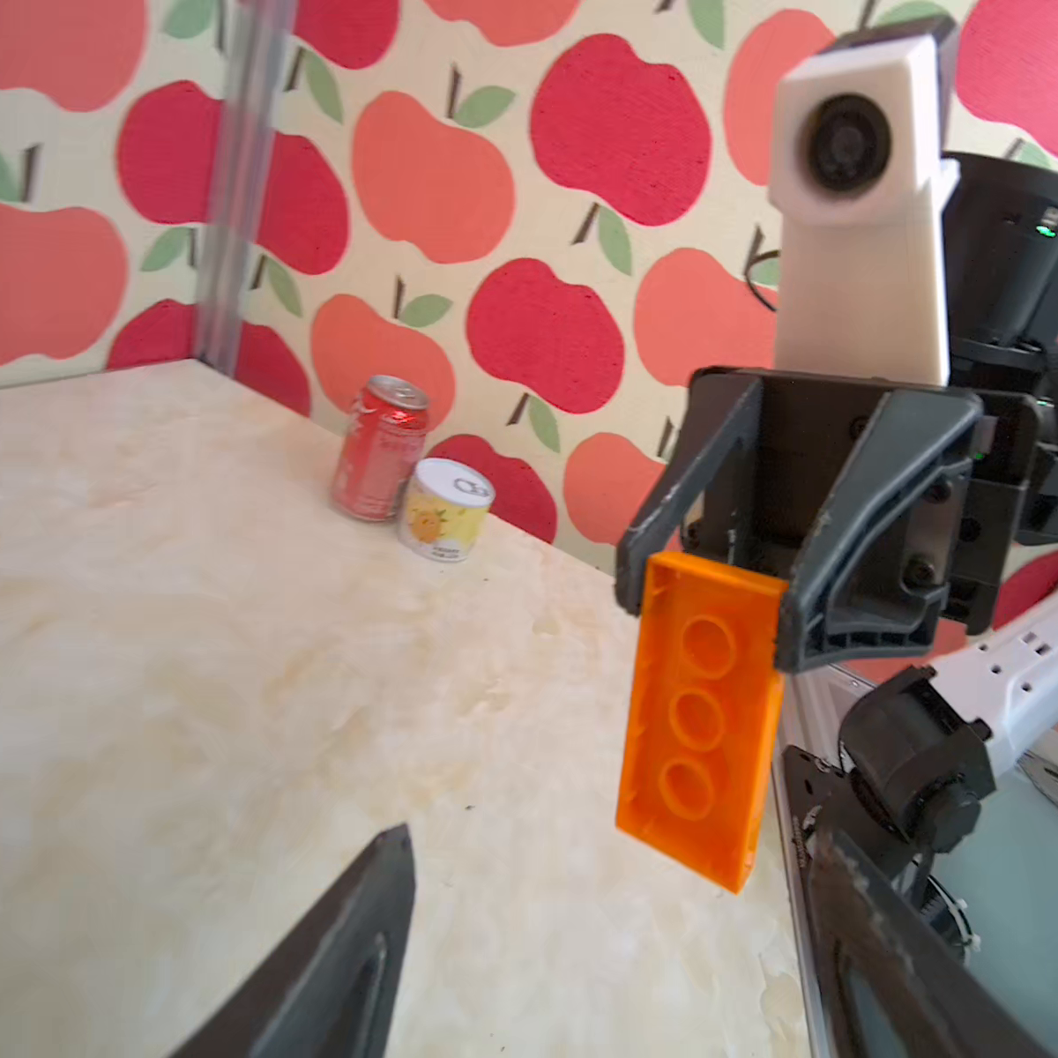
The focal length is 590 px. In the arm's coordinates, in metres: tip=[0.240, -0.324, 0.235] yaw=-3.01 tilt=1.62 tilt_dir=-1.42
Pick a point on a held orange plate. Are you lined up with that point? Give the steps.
Held orange plate: at (701, 725)
Spot straight below the gripper: below the picture
Gap right in the picture: about 0.015 m
Gap up in the picture: about 0.025 m
Picture right, in the arm's axes = (cos(yaw), sin(yaw)) = (cos(-3.01), sin(-3.01)) = (-0.991, -0.131)
Picture up, in the arm's axes = (-sin(yaw), cos(yaw)) = (0.131, -0.991)
Move = gap right * picture right + gap up * picture up = 0.015 * (-0.991, -0.131) + 0.025 * (0.131, -0.991) = (-0.012, -0.027) m
New position = tip + move = (0.240, -0.324) + (-0.012, -0.027) = (0.228, -0.351) m
Length of the move = sqrt((-0.012)^2 + (-0.027)^2) = 0.030 m
Lined up (within 0.02 m)? 0.030 >= 0.02, so no
